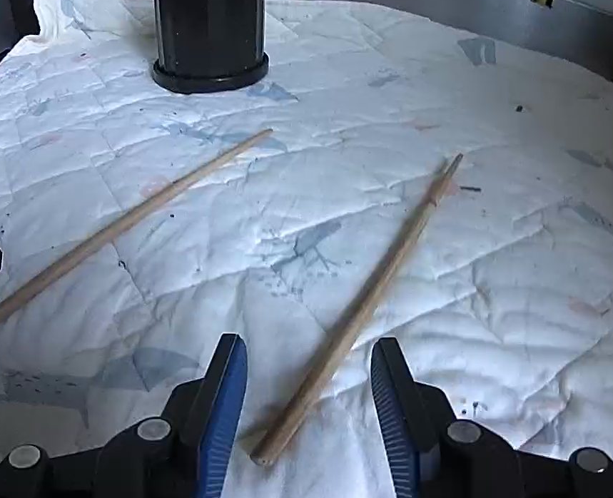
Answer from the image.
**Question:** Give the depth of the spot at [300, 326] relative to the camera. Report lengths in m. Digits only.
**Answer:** 0.187

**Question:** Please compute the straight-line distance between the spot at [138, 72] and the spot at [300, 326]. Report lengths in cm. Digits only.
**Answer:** 35.1

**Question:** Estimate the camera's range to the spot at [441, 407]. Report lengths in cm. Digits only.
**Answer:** 8.7

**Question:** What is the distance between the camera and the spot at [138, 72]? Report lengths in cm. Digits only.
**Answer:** 40.5

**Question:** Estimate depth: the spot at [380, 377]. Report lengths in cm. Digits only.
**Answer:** 11.1

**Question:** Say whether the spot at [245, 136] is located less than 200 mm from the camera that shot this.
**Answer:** nope

